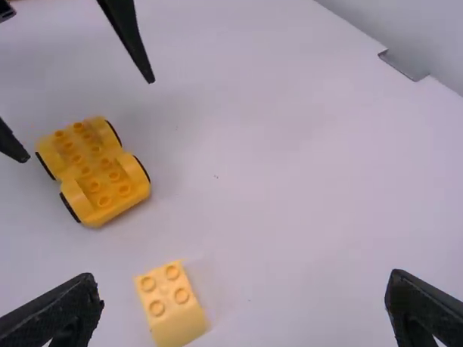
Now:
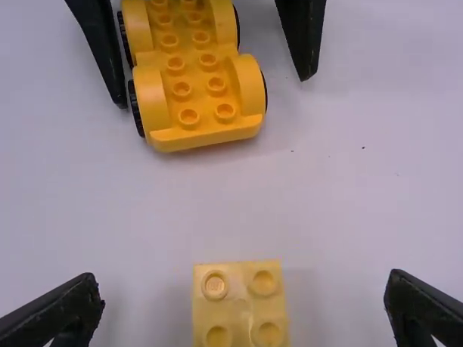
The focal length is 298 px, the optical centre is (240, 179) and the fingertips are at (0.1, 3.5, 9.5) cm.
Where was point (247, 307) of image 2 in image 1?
[167, 286]
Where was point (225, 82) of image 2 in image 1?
[119, 172]
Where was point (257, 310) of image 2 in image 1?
[172, 285]
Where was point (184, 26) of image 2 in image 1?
[82, 145]
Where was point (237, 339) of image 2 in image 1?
[165, 303]
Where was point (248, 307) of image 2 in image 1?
[167, 286]
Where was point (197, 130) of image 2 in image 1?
[112, 206]
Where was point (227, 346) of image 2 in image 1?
[161, 308]
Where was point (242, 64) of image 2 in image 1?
[124, 160]
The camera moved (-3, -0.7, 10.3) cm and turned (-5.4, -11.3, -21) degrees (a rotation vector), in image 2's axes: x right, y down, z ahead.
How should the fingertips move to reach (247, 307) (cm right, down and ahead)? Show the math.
In image 1: (167, 286)
Lens distortion: small
Corrected for the turn = (167, 286) rotated by (5.4, 11.3, 21) degrees = (201, 232)
Parallax in y = 232 - 307 = -75 px
Pixels from centre = 232 - 179 = 53 px
Depth = (focal length · move down - pixels from centre · move ahead) / parallax = (298 · (-0.7) - 53 · 10.3) / (-75) = (-208.6 - 545.9) / (-75) = -754.5 / (-75) = 10.1 cm
Right of the camera = (x - centre x) · depth / focal length = (247 - 240) · 10.1 / 298 = 0.2 cm
Down from the camera = (y - centre y) · depth / focal length = (307 - 179) · 10.1 / 298 = 4.3 cm
From the fingertips = (right, down, depth) - fingertips = (0.2, 4.3, 10.1) - (0.1, 3.5, 9.5) = (0.1, 0.8, 0.6) cm
Would closing now pinch that exact spot? maybe
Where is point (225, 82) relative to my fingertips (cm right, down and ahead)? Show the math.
In image 1: (119, 172)
Lens distortion: small
Corrected for the turn = (119, 172) rotated by (5.4, 11.3, 21) degrees = (196, 115)
Parallax in y = 115 - 82 = 33 px
Pixels from centre = 115 - 179 = -64 px
Depth = (focal length · move down - pixels from centre · move ahead) / parallax = (298 · (-0.7) - (-64) · 10.3) / 33 = (-208.6 - (-659.2)) / 33 = 450.6 / 33 = 13.7 cm
Right of the camera = (x - centre x) · depth / focal length = (225 - 240) · 13.7 / 298 = -0.7 cm
Down from the camera = (y - centre y) · depth / focal length = (82 - 179) · 13.7 / 298 = -4.5 cm
From the fingertips = (right, down, depth) - fingertips = (-0.7, -4.5, 13.7) - (0.1, 3.5, 9.5) = (-0.8, -8.0, 4.2) cm
Would closing now pinch that exact spot? no
